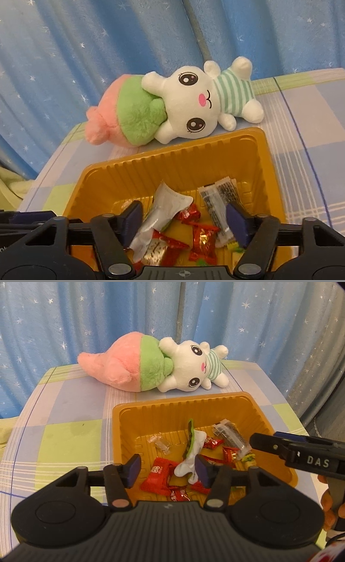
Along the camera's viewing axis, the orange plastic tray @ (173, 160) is 0.286 meters out.
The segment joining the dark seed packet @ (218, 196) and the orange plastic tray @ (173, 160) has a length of 0.075 meters.
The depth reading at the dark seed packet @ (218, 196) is 0.248 meters.
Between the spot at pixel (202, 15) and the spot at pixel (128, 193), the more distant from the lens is the spot at pixel (202, 15).
